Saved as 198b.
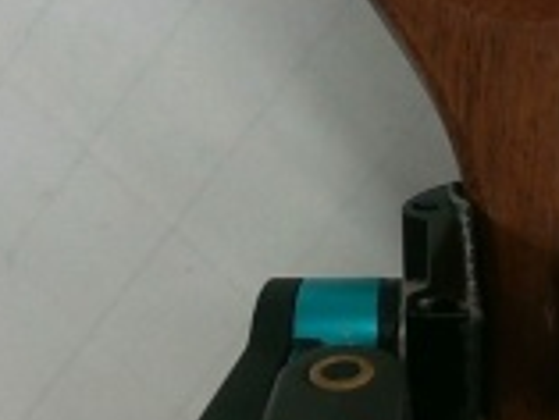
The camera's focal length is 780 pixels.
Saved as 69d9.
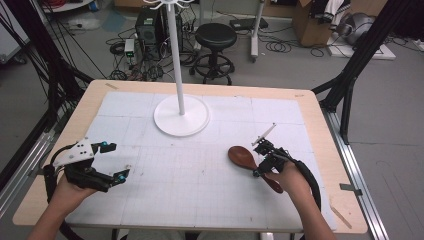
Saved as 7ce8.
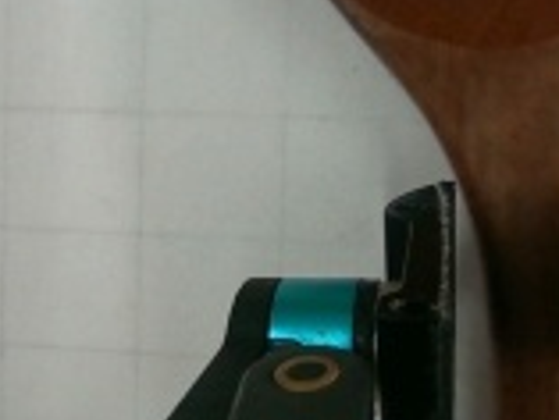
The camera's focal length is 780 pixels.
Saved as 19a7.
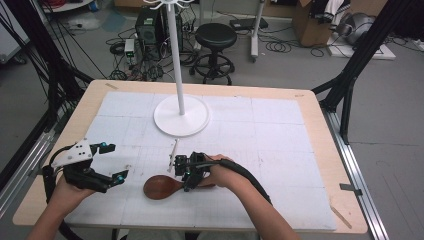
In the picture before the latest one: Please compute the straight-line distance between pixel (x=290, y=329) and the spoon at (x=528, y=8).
about 0.046m

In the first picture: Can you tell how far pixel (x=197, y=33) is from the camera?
about 0.127m

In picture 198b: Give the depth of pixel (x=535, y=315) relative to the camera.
about 0.081m

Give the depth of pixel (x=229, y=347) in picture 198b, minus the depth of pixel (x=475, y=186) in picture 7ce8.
0.041m

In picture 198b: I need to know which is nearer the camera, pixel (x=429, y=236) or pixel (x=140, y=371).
pixel (x=429, y=236)

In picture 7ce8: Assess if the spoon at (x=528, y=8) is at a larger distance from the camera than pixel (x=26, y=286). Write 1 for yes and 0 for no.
0

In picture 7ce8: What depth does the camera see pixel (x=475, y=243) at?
about 0.092m

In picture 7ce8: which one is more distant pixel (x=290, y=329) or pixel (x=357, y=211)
pixel (x=357, y=211)

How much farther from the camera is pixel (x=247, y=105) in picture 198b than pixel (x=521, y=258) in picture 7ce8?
0.037m

